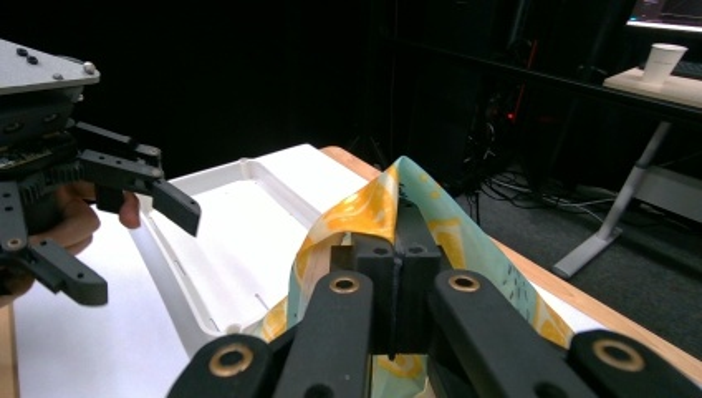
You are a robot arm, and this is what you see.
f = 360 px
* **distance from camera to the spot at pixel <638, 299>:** 1.3 m
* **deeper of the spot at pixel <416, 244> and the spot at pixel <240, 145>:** the spot at pixel <240, 145>
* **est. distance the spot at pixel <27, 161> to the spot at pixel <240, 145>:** 1.2 m
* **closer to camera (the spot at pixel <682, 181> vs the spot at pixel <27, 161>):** the spot at pixel <27, 161>
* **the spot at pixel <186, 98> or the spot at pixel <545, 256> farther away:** the spot at pixel <545, 256>
